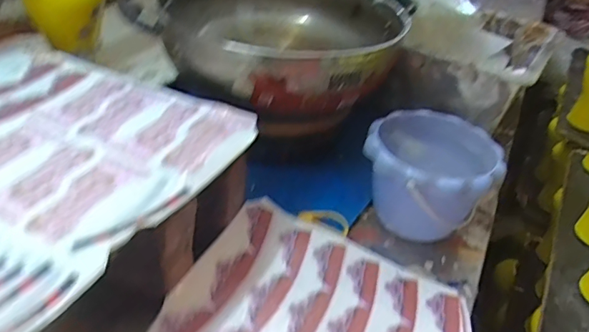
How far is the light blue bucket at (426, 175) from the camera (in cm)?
62.8
